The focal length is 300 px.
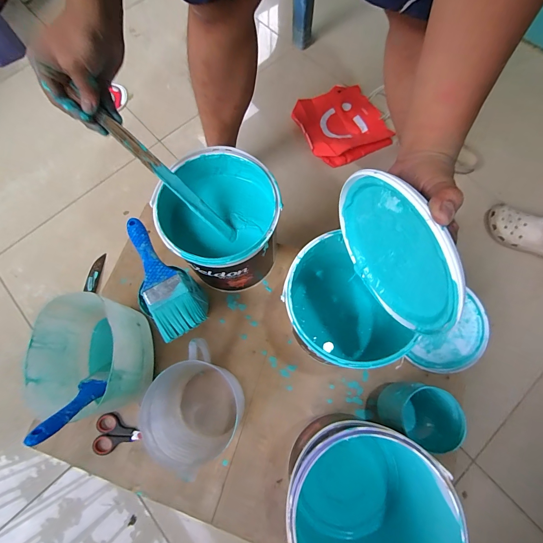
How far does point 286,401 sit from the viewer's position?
515mm

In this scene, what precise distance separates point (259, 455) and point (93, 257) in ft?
2.15

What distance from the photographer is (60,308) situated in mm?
441

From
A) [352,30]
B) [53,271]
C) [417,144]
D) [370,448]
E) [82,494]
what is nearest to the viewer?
[417,144]

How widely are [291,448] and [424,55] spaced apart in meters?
0.55

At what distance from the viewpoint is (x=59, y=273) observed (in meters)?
0.80

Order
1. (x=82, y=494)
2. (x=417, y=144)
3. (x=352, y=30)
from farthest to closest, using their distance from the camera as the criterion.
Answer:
(x=82, y=494) > (x=352, y=30) > (x=417, y=144)

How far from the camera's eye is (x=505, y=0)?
0.24m

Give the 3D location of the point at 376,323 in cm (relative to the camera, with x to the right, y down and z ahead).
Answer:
(18.6, 9.3, 53.0)

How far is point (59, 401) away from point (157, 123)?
890 millimetres

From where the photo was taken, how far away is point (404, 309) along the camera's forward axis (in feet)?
1.11

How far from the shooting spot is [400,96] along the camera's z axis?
1.983 feet

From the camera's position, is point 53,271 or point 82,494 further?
point 82,494

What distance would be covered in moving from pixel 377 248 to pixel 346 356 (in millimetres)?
237

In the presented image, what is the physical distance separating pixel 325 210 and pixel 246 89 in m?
0.40

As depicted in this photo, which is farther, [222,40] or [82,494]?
[82,494]

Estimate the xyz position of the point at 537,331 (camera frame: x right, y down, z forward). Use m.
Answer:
(0.665, 0.149, 0.747)

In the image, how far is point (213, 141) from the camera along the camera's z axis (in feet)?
2.39

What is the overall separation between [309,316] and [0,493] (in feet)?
3.90

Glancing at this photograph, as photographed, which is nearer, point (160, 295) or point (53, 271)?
point (160, 295)

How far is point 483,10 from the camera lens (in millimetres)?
248

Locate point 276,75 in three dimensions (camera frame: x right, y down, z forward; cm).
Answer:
(1.7, -66.7, 102.1)

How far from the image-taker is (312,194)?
2.971 ft
